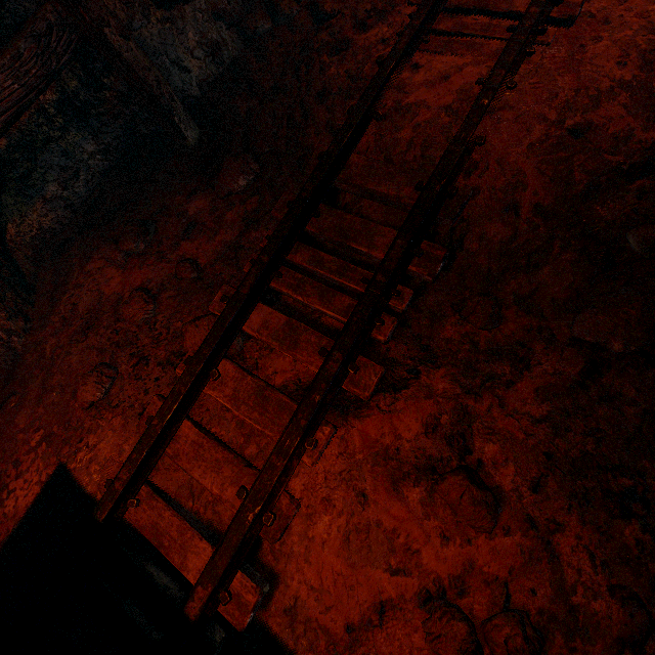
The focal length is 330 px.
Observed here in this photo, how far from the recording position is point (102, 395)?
211 centimetres

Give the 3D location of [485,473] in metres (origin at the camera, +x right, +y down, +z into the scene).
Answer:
(0.75, 0.69, 1.55)

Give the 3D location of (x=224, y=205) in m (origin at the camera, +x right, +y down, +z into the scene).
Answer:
(-0.84, -1.00, 2.68)

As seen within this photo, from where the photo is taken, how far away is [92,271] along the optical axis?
2.57 m

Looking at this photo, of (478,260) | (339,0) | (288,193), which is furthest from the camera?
(339,0)

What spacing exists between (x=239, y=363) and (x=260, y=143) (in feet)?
5.97

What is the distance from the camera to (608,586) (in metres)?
1.35

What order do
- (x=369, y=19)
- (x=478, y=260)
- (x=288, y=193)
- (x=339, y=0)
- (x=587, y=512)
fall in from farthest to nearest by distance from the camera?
(x=339, y=0), (x=369, y=19), (x=288, y=193), (x=478, y=260), (x=587, y=512)

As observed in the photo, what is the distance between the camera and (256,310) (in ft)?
6.63

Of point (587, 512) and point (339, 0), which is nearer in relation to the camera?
point (587, 512)

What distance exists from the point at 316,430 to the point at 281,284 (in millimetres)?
900

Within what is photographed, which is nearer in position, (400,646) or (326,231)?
(400,646)

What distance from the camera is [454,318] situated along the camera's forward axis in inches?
76.2

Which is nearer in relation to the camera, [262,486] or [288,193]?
[262,486]

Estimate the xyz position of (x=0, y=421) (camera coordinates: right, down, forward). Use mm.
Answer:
(-2309, 661, 2312)

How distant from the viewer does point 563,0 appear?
2.14 metres

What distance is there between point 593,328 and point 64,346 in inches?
132

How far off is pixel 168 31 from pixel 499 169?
2966 millimetres

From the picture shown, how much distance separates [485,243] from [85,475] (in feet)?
9.07

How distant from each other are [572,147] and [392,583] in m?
2.49

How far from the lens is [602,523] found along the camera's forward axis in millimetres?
1418

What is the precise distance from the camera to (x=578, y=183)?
186cm

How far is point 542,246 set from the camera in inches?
74.5
